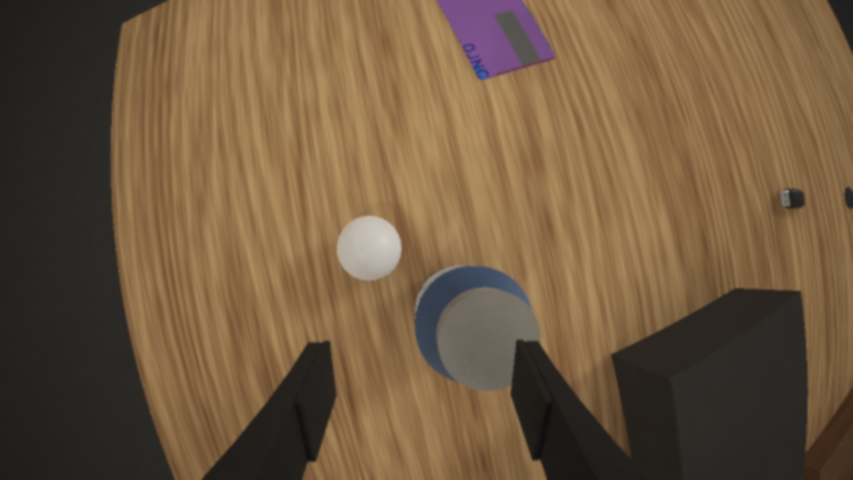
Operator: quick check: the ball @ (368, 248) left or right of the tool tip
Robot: Left.
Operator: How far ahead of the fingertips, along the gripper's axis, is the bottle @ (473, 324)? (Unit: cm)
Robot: 1.4 centimeters.
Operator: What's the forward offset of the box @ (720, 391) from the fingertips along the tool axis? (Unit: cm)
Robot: 3.5 centimeters.
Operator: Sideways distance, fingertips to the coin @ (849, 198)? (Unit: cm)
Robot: 41.1 centimeters right.
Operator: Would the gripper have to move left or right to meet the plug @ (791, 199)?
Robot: Right.
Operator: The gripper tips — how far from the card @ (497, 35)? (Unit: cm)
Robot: 20.4 centimeters.
